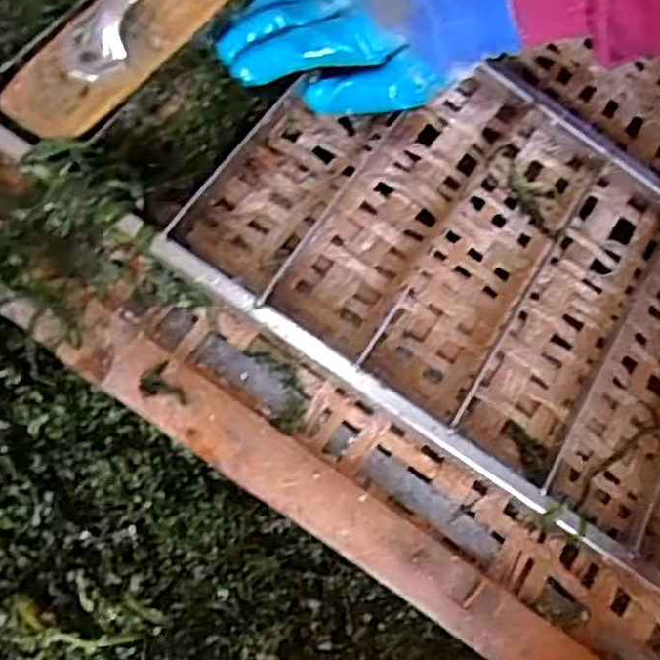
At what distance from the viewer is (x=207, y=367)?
1.347 ft

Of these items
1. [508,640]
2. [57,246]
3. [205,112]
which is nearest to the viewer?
[508,640]

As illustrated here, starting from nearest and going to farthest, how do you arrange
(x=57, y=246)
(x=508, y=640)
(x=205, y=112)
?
1. (x=508, y=640)
2. (x=57, y=246)
3. (x=205, y=112)

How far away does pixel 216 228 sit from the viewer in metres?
0.443

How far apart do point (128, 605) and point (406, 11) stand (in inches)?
15.36

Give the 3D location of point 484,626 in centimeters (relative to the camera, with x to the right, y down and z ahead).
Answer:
(8.4, 15.9, 37.3)

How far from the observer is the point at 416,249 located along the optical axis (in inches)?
17.90

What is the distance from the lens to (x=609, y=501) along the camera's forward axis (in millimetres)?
419

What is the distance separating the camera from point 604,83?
0.513 metres

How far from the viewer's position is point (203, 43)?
0.461 metres

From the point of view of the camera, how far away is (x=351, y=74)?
45.2cm

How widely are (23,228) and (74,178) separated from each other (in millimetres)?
38

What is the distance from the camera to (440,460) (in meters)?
0.409

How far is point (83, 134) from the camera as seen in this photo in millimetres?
416

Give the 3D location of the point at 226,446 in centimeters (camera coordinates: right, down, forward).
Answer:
(-5.2, 6.2, 38.8)

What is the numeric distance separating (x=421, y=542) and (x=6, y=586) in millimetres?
257

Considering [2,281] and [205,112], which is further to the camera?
[205,112]

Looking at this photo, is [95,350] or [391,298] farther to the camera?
[391,298]

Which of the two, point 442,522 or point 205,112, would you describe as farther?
point 205,112

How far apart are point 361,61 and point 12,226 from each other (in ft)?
0.719

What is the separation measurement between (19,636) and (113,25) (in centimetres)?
35.1

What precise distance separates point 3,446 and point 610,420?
0.376 m

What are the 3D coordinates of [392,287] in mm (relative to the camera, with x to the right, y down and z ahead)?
(41, -26, 444)
